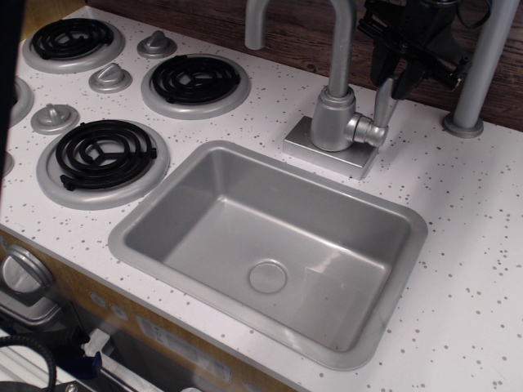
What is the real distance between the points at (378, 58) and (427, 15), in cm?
6.6
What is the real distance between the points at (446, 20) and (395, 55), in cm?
5.8
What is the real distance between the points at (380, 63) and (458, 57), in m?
0.07
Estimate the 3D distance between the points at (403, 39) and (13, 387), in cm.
36.4
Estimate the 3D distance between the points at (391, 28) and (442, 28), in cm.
4.1
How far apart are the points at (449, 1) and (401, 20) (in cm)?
4.4
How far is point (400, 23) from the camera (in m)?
0.40
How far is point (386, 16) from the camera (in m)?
0.41
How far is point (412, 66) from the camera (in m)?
0.41
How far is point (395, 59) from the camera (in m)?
0.45
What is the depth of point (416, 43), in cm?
40.0
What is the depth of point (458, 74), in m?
0.40
